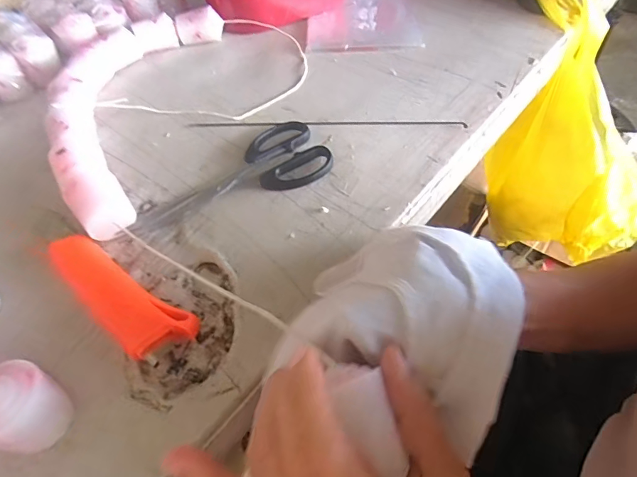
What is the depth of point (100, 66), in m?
0.389
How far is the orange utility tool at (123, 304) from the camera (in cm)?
28.3
